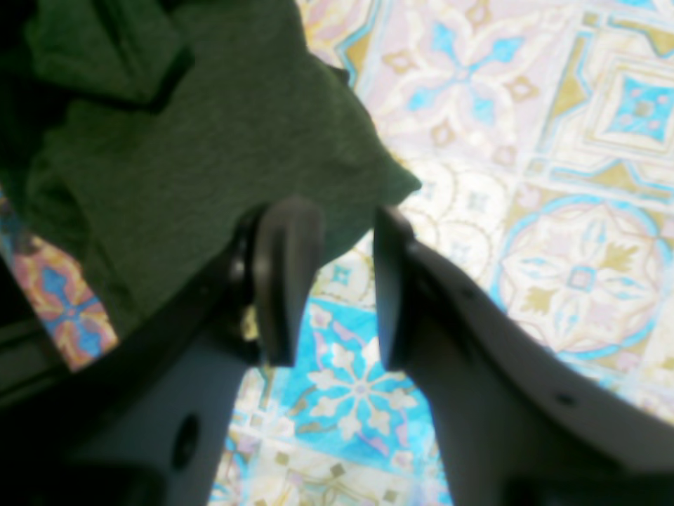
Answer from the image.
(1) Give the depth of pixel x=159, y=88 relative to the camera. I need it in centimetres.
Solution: Its depth is about 20 centimetres.
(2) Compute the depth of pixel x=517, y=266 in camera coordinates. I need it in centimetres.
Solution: 20 centimetres.
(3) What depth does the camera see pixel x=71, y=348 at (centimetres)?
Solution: 23 centimetres, roughly.
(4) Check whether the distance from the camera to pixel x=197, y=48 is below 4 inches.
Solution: No
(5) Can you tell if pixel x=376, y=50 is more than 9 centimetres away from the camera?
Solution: Yes
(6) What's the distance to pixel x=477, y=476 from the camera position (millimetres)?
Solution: Looks like 70 millimetres.
